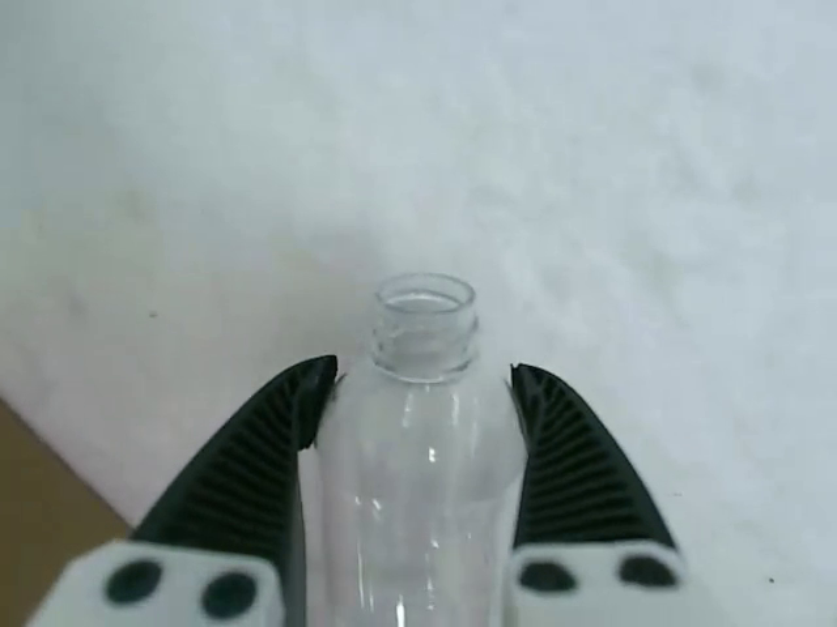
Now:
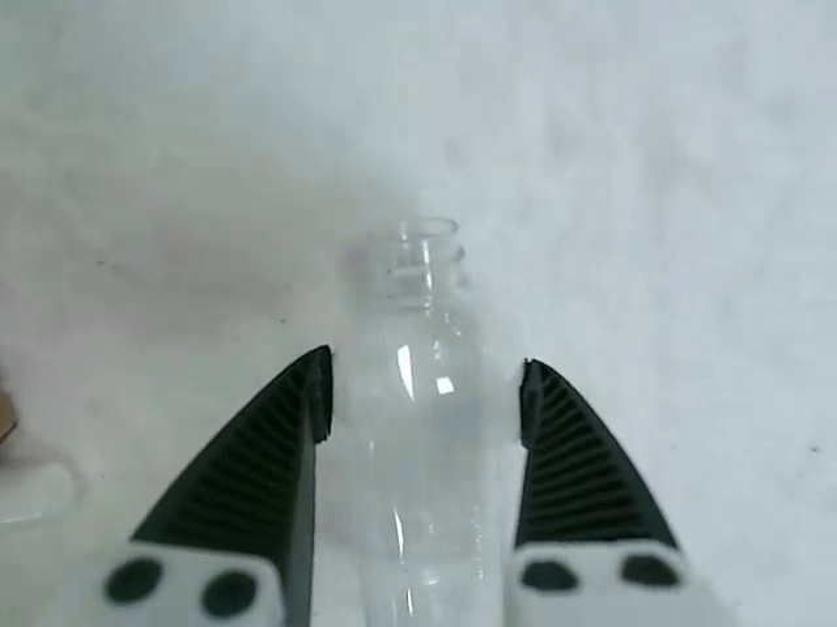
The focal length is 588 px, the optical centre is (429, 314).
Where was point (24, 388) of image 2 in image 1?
hidden
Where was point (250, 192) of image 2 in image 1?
hidden
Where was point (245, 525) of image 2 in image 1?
on the gripper
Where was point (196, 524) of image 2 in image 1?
on the gripper
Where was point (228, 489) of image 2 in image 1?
on the gripper
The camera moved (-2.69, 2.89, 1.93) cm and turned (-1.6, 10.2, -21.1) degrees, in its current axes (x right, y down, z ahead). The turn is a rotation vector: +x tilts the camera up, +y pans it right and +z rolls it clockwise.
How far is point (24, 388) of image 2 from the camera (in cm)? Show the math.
In image 1: hidden, so can't triangulate
Depth by eye ≈ 16.0 cm
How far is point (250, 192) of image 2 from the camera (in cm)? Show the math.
In image 1: hidden, so can't triangulate
Depth by eye ≈ 13.8 cm
